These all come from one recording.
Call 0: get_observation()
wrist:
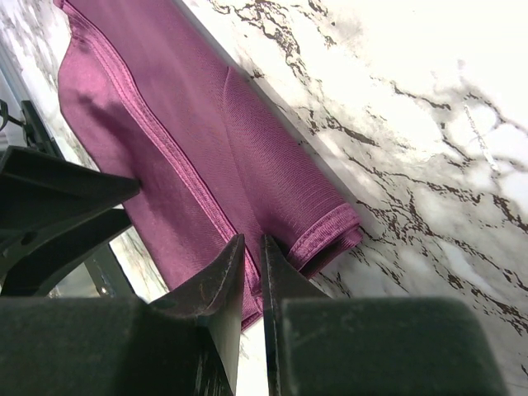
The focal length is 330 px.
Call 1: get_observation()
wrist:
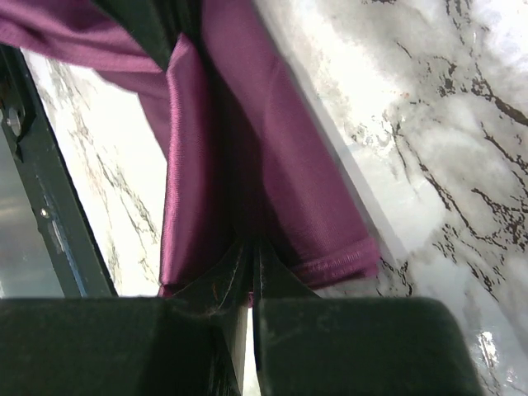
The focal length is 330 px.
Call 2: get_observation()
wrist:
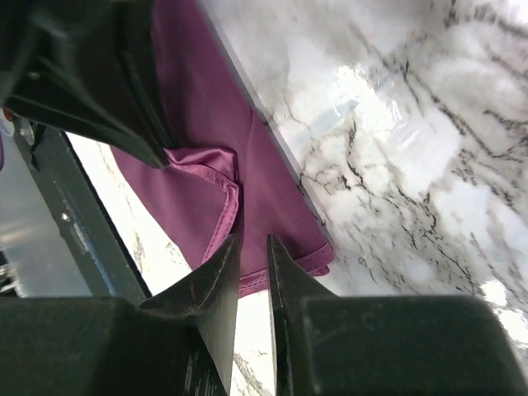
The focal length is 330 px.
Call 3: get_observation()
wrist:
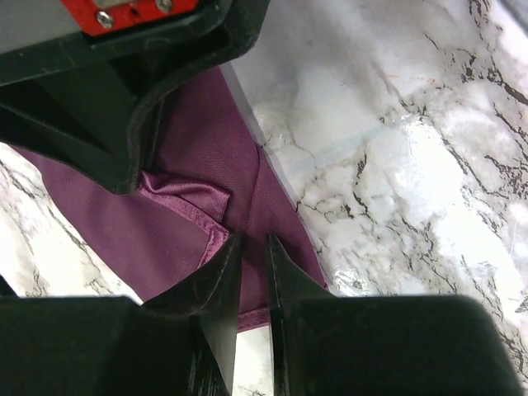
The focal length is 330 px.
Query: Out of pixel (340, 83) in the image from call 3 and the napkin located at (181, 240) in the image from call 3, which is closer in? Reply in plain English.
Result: Pretty sure it's pixel (340, 83) in the image from call 3.
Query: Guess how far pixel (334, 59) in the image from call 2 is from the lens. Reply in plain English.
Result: Close to 5.0 in.
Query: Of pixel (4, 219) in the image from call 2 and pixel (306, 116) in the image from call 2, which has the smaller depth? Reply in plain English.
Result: Pixel (306, 116) in the image from call 2 sits closer.
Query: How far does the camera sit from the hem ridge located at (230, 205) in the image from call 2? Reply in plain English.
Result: That's 6.9 in.
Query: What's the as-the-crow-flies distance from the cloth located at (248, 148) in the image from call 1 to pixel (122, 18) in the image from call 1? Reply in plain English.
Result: I'd say 2.9 in.
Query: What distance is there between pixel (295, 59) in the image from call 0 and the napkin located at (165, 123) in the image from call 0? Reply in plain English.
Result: I'd say 3.9 in.
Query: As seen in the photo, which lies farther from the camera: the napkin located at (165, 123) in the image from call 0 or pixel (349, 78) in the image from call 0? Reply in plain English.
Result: The napkin located at (165, 123) in the image from call 0 is the farther one.
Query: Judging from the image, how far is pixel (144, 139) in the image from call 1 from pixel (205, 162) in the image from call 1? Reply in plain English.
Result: Estimated: 3.8 in.
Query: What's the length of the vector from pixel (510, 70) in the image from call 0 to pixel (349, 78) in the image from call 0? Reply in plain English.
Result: They're about 1.7 in apart.
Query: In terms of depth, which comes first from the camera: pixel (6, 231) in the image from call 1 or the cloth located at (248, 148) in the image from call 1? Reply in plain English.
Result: The cloth located at (248, 148) in the image from call 1 is closest.
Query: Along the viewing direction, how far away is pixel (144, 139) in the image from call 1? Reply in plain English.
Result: Approximately 8.0 in.
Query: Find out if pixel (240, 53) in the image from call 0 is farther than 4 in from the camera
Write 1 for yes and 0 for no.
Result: 1
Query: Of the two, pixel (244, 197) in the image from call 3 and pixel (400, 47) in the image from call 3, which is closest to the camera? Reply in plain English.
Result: Pixel (400, 47) in the image from call 3 is closer.
